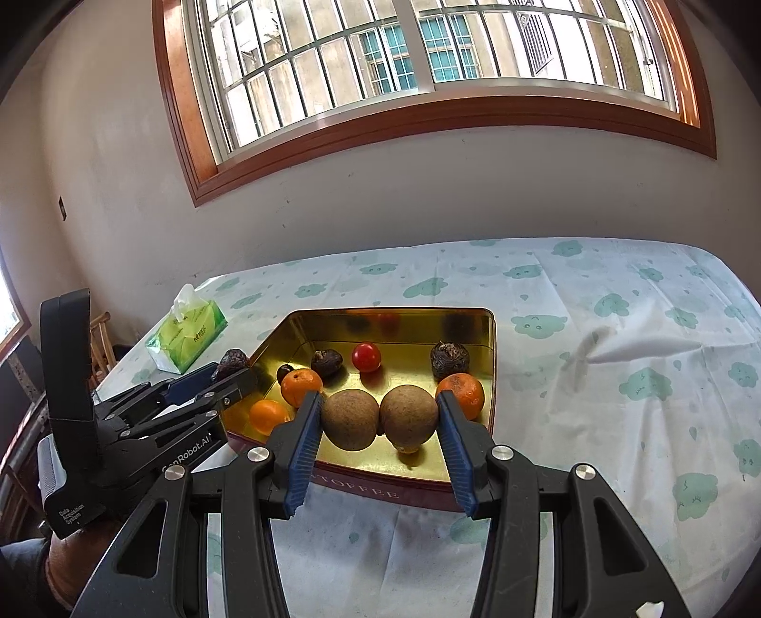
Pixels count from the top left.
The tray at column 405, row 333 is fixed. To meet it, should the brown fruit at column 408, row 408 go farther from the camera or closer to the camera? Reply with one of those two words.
Farther.
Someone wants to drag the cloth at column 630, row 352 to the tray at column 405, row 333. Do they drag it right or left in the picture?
Left.
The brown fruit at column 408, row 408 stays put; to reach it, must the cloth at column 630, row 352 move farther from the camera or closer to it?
Closer.
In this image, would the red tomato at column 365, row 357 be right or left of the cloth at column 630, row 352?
Left.
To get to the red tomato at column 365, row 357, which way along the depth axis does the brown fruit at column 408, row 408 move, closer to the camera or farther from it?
Farther.
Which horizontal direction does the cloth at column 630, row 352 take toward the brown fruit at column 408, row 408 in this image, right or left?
Left.
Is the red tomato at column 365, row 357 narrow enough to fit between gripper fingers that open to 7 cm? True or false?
True.
